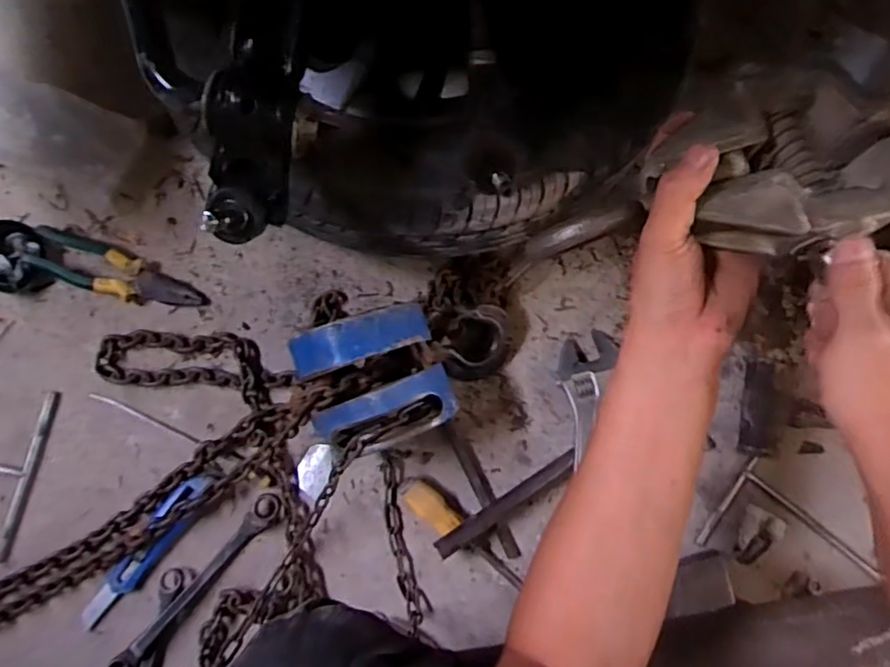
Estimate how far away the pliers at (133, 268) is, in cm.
68.0
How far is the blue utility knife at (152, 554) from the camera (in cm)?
64.2
